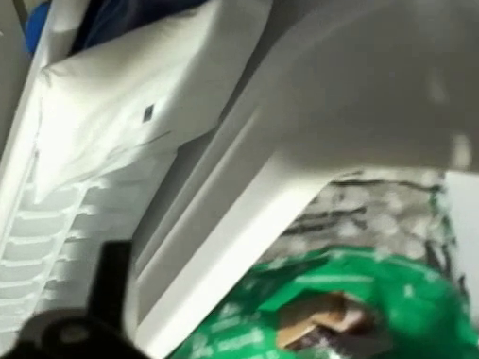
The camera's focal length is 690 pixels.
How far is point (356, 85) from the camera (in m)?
0.21
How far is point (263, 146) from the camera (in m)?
0.22
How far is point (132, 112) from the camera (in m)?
0.38
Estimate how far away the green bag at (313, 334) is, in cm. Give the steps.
Actual size ≈ 11.3 cm
Opposite edges: (182, 344), (471, 323)
Apparent size = √((471 - 182)² + (344 - 323)²) = 290 px
Depth = focal length × actual size / apparent size = 690 × 11.3 / 290 = 26.9 cm
